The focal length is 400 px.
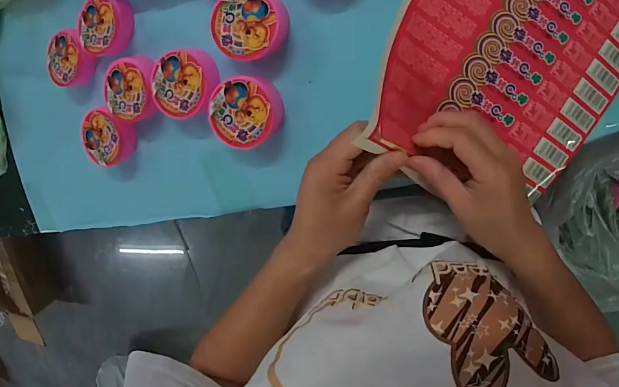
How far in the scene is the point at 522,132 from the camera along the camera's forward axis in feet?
1.00

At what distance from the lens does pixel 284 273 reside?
1.017 ft

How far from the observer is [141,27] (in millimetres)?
358

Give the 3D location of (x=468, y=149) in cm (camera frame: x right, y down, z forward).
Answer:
(10.6, -2.8, 24.9)

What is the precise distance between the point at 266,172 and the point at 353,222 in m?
0.13

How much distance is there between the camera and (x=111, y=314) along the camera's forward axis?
1.58 m

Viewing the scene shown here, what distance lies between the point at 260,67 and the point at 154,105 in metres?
0.11

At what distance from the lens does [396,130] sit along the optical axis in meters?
0.27

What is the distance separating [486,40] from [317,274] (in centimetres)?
22.9

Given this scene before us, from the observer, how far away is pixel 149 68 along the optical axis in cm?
34.0

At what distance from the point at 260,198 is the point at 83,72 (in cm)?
24.1

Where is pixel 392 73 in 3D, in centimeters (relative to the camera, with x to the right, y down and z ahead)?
(5.8, -8.4, 26.5)

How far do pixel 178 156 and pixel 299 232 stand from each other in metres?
0.17

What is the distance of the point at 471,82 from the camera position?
0.960 feet

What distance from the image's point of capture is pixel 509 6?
261 millimetres

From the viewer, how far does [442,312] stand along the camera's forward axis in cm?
23.4

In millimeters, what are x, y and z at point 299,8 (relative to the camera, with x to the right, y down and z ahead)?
(-12, -158, 315)
